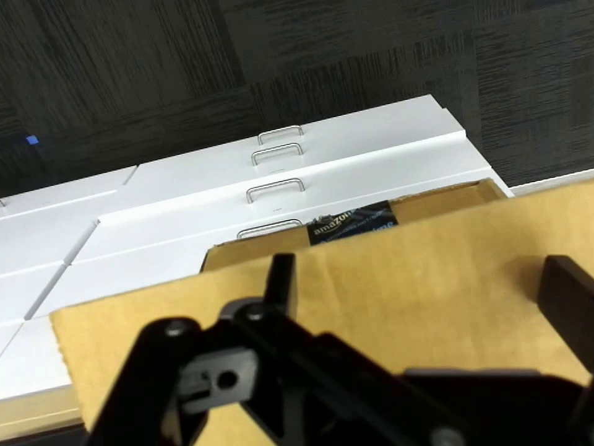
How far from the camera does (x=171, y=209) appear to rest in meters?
0.943

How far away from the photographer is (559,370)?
0.162 m

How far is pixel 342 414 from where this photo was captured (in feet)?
0.264

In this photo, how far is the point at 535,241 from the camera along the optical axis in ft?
0.530

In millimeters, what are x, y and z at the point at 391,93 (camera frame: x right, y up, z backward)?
(262, 357, -1234)

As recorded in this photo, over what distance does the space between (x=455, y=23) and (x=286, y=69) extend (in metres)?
0.450

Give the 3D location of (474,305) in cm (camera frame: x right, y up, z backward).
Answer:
(6.7, -3.1, -16.5)

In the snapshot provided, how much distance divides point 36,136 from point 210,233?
0.790 metres

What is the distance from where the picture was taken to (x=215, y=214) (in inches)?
34.38

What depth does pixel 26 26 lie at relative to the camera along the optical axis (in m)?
1.157

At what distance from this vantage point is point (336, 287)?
0.561 ft

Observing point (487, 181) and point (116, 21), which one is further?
point (116, 21)

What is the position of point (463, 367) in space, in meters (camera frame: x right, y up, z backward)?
(0.063, -0.055, -0.167)

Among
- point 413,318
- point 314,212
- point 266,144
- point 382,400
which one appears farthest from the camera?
point 266,144

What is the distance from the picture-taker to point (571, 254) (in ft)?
0.524

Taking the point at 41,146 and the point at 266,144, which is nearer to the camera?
the point at 266,144

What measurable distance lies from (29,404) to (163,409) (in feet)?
1.983

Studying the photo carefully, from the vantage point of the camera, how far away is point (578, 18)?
3.693ft

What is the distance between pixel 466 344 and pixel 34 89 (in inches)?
53.52

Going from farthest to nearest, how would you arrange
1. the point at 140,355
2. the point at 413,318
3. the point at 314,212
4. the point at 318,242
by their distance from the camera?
the point at 314,212 → the point at 318,242 → the point at 413,318 → the point at 140,355

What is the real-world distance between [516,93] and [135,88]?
1.038 meters

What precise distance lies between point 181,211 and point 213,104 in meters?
0.447

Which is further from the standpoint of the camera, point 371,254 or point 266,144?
point 266,144
